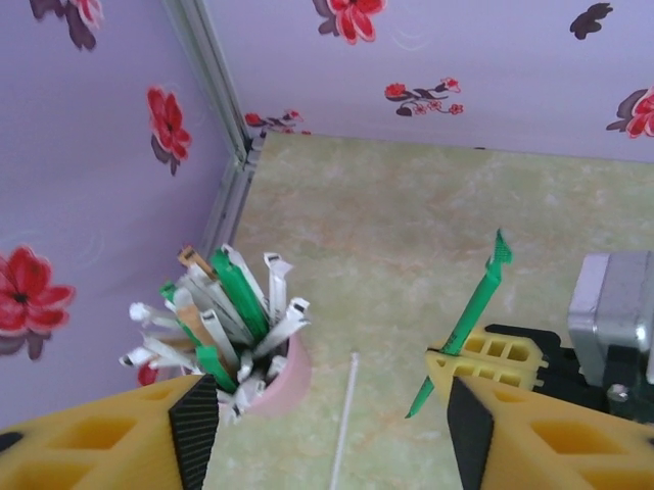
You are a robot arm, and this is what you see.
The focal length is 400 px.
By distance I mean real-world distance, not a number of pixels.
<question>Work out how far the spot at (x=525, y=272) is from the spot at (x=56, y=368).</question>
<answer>Measured in 3D, the distance from the spot at (x=525, y=272) to the spot at (x=56, y=368) is 562 mm.</answer>
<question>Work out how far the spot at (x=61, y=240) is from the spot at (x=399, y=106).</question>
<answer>Measured in 3D, the distance from the spot at (x=61, y=240) to the spot at (x=399, y=106) is 466 mm.</answer>
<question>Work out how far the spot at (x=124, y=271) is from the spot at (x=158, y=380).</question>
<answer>Measured in 3D, the distance from the spot at (x=124, y=271) to the spot at (x=158, y=380) is 182 mm.</answer>
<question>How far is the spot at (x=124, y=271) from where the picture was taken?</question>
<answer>From the lens, the spot at (x=124, y=271) is about 466 mm away.</answer>
